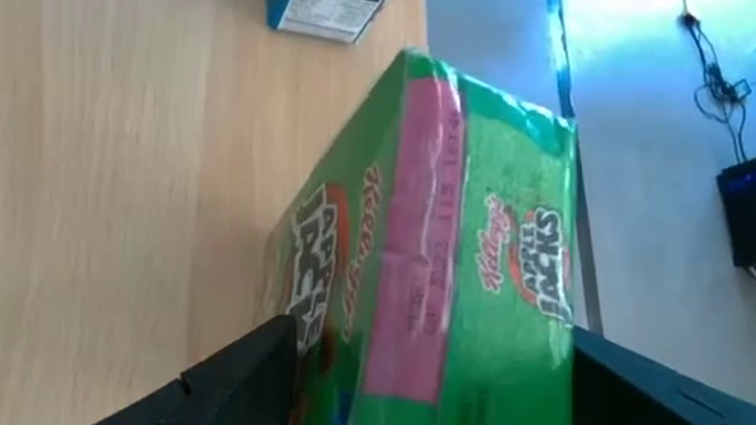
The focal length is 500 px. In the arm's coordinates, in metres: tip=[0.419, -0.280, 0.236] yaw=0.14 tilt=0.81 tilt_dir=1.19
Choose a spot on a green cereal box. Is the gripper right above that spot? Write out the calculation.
Green cereal box: at (437, 332)
Where the gripper would land: (419, 331)
Error right in the picture ~ -0.015 m (measured parallel to the ground, though from here the point appears right of the landing spot)
Error up in the picture ~ -0.005 m
Picture right, in the arm's axes = (cos(yaw), sin(yaw)) = (cos(0.14), sin(0.14)) = (0.990, 0.140)
Picture up, in the arm's axes = (-sin(yaw), cos(yaw)) = (-0.140, 0.990)
Move = error right * picture right + error up * picture up = -0.015 * (0.990, 0.140) + (-0.005) * (-0.140, 0.990) = (-0.014, -0.007) m
Goal = tip + move = (0.419, -0.280) + (-0.014, -0.007) = (0.405, -0.287) m
Distance to move = sqrt((-0.014)**2 + (-0.007)**2) = 0.016 m
Lined up (within 0.02 m)? 0.016 < 0.02, so yes
